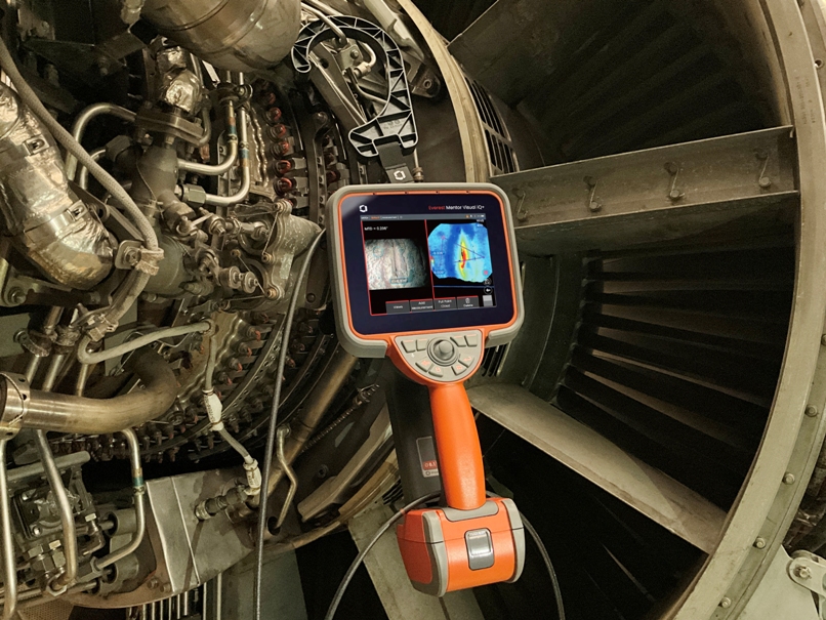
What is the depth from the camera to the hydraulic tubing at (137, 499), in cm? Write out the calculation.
Edges: (130, 428), (102, 569)
Real size parallel to the image plane ≈ 19.3 cm
Size in pixels = √((130 − 102)² + (569 − 428)²) = 144 px
Focal length ≈ 690 px
Distance from the camera = focal length × real size / size in pixels = 690 × 19.3 / 144 = 92.5 cm
